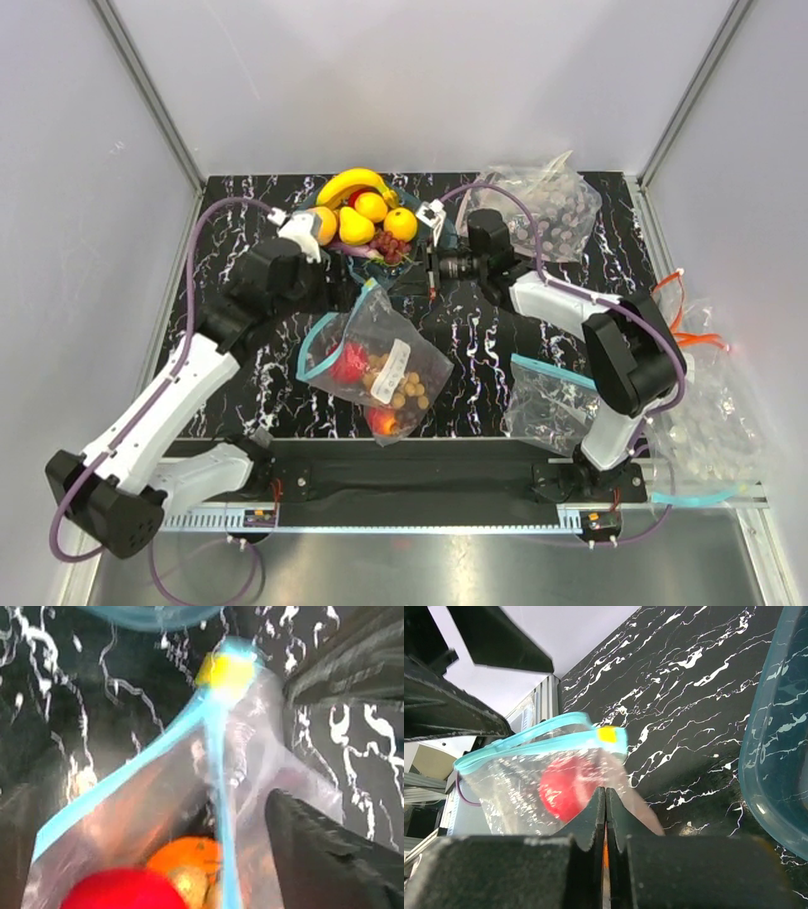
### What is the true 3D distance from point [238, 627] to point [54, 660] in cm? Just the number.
15.2

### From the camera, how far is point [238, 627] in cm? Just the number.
41.7

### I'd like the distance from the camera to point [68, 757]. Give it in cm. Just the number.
35.9

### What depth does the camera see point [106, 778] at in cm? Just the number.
35.7

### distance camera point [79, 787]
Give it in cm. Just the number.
36.1

